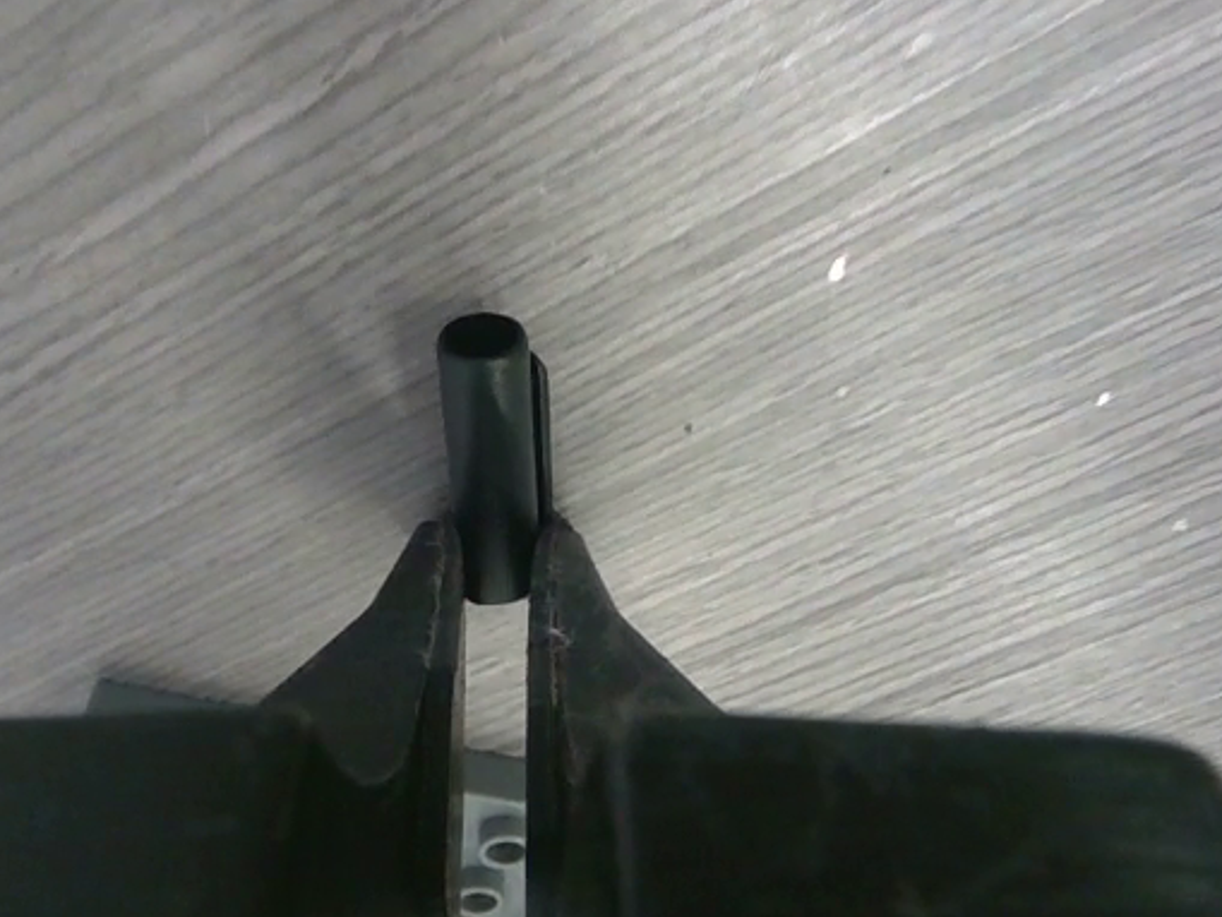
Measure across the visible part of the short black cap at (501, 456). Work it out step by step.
True size ~ 1.2 cm
Edges: (447, 461), (542, 454)
Size in the image = sqrt((542 - 447)**2 + (461 - 454)**2) = 95 px
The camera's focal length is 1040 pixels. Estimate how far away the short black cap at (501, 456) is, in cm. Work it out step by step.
Distance from the camera = focal length * true size / size in the image = 1040 * 1.2 / 95 = 13.1 cm
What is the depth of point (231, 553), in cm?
15.1
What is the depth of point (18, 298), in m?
0.13
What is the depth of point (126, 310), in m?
0.13
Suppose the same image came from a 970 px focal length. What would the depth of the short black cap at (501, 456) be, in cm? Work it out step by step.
Distance from the camera = focal length * true size / size in the image = 970 * 1.2 / 95 = 12.3 cm
